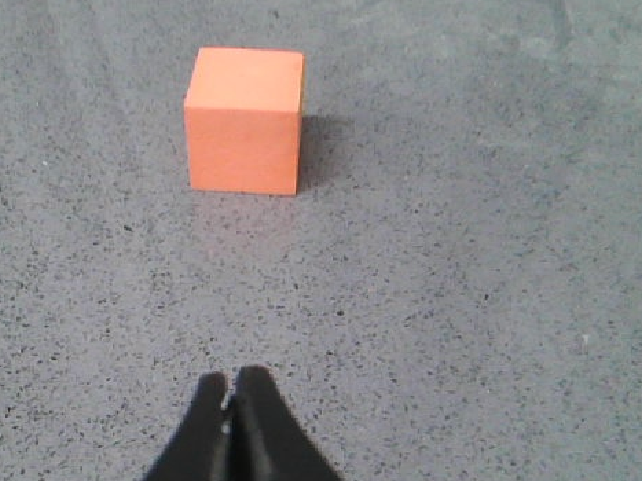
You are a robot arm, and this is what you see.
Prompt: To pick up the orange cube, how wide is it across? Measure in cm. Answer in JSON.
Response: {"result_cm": 6}

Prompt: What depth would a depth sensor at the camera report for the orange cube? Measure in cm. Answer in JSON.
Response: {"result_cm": 36}

